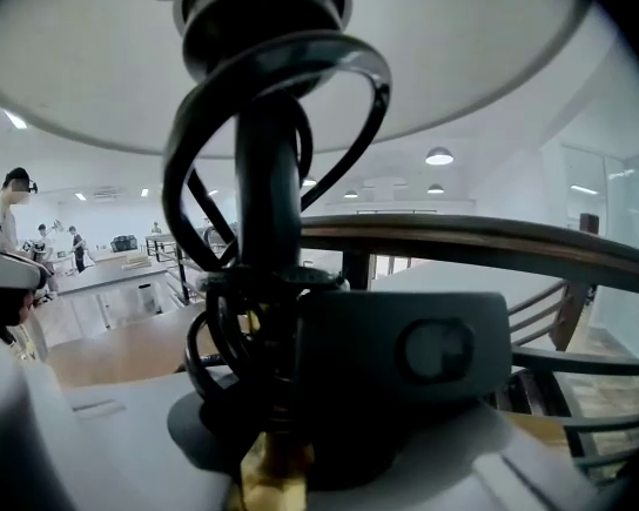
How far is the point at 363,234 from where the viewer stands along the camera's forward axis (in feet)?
1.075

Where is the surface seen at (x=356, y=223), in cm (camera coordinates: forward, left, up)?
(33.5, -7.0, 6.0)

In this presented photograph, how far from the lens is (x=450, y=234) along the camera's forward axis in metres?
0.249

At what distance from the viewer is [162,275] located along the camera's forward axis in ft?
3.241

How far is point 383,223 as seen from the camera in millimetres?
307

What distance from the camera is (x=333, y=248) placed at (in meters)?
0.382

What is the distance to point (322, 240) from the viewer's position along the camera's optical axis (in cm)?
38.2

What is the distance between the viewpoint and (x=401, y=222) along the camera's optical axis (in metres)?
0.293

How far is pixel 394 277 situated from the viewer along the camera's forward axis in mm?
1723

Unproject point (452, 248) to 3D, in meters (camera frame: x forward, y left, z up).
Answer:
(0.251, -0.210, 0.014)

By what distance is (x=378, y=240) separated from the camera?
0.316 metres

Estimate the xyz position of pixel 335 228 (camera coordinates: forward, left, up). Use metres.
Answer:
(0.358, -0.032, 0.054)
